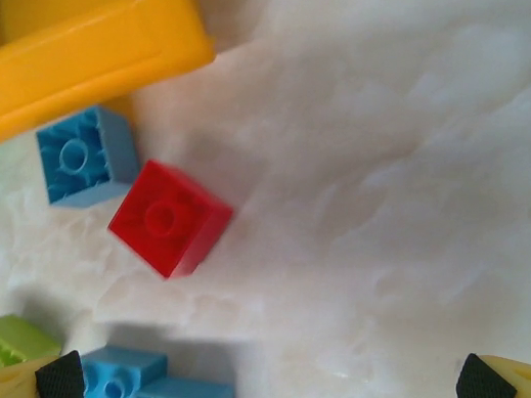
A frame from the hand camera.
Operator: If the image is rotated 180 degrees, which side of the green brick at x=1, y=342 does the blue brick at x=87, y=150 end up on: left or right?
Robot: left
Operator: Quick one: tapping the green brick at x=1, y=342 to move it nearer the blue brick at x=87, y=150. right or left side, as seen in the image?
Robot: left
